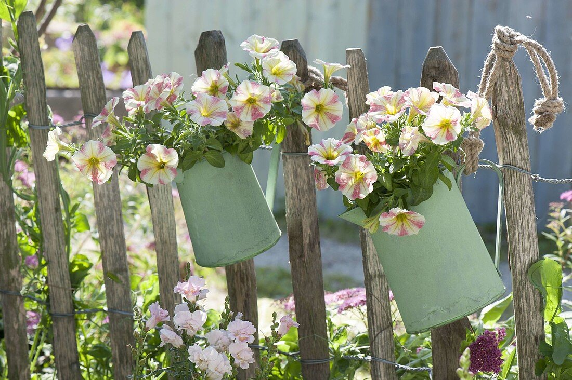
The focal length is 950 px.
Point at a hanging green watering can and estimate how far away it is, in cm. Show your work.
Location: (437, 262)
Opposite edges: (418, 204), (455, 320)
Apparent size = √((455 - 418)² + (320 - 204)²) = 122 px
Actual size ≈ 16.9 cm
Depth = focal length · actual size / apparent size = 950 · 16.9 / 122 = 131.6 cm
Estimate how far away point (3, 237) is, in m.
1.719
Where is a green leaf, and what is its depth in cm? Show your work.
Location: (548, 285)
Opposite edges: (543, 259), (554, 318)
Apparent size = √((554 - 543)² + (318 - 259)²) = 60 px
Actual size ≈ 8.9 cm
Depth = focal length · actual size / apparent size = 950 · 8.9 / 60 = 140.9 cm
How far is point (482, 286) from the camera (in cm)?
131.7
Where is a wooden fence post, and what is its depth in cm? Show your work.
Location: (49, 203)
Opposite edges: (26, 14), (72, 377)
Apparent size = √((72 - 26)² + (377 - 14)²) = 366 px
Actual size ≈ 65.0 cm
Depth = focal length · actual size / apparent size = 950 · 65.0 / 366 = 168.7 cm
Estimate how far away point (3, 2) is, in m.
1.631
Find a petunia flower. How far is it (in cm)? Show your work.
Location: (356, 176)
Opposite edges: (354, 199), (358, 154)
Apparent size = √((358 - 354)² + (199 - 154)²) = 45 px
Actual size ≈ 6.0 cm
Depth = focal length · actual size / apparent size = 950 · 6.0 / 45 = 126.7 cm
